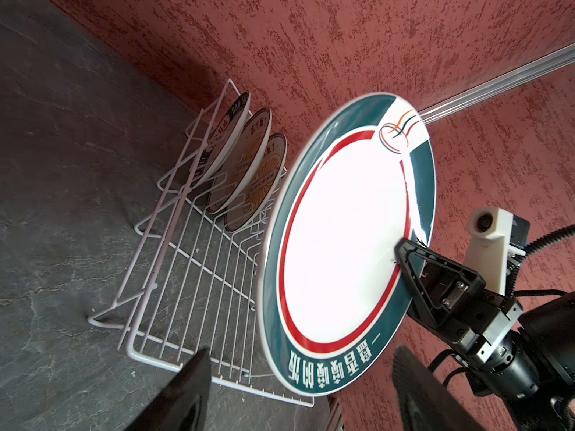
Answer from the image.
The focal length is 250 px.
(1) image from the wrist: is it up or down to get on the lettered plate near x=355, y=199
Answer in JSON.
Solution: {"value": "up"}
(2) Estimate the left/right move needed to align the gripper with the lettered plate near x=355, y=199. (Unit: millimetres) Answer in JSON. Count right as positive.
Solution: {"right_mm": 40}
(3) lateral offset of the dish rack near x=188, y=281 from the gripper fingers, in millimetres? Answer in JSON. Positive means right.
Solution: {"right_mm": -171}
